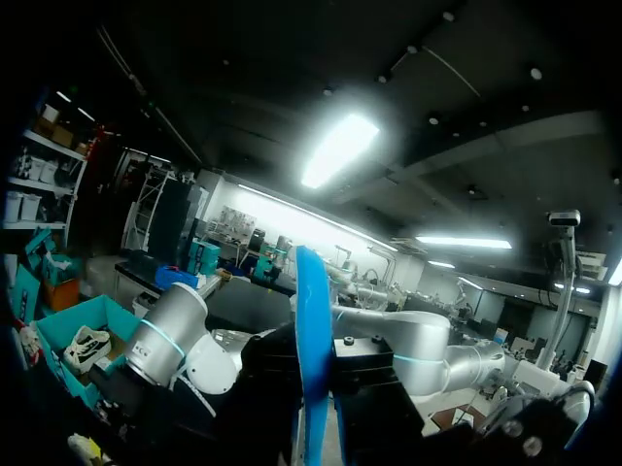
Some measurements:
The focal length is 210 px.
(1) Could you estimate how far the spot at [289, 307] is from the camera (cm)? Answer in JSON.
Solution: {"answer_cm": 183}
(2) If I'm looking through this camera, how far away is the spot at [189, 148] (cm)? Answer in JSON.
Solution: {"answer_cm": 346}
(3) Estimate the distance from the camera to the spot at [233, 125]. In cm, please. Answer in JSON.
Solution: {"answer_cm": 309}
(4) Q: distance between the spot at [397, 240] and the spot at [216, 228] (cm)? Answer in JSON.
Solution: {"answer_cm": 481}
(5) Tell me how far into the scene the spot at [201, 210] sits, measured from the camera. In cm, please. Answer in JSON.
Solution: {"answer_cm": 468}
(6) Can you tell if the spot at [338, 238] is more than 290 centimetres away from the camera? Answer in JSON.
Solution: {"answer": true}
